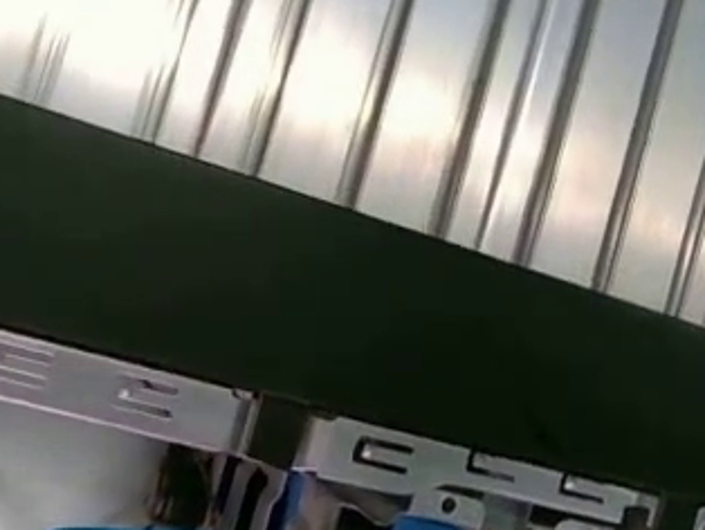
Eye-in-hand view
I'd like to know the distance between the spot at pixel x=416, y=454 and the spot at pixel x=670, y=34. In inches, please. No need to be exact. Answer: About 12in
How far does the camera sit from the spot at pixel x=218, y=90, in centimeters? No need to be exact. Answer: About 33cm
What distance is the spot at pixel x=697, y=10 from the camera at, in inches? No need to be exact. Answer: About 16in
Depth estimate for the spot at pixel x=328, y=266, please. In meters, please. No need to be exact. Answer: About 0.16m
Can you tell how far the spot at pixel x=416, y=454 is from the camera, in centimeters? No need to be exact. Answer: About 17cm
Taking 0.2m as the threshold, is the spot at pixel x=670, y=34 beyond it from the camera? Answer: Yep
